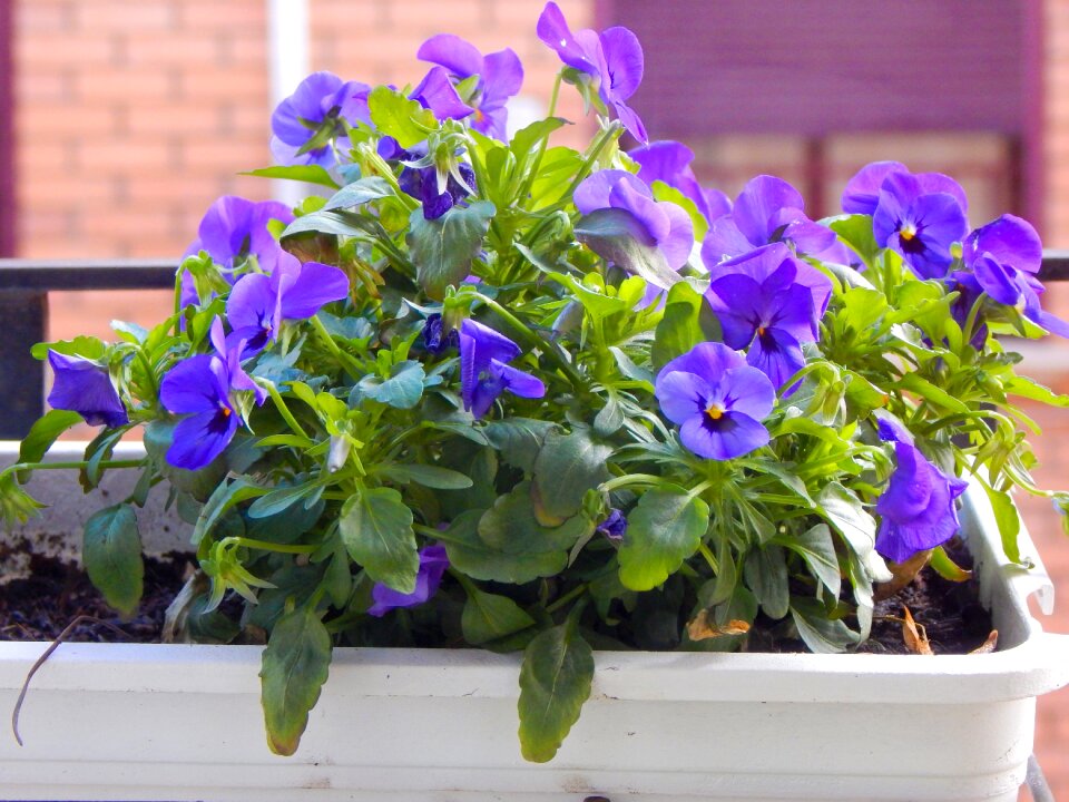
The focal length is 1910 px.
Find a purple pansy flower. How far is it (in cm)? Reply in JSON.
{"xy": [205, 402], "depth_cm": 61.5}
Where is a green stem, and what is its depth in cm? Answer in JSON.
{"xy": [271, 546], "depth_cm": 62.5}
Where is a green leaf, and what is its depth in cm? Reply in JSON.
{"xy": [293, 676], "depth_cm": 59.0}
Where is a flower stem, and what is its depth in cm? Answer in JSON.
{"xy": [536, 341], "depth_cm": 63.4}
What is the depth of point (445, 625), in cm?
66.1
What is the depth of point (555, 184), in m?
0.697
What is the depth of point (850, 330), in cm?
67.1
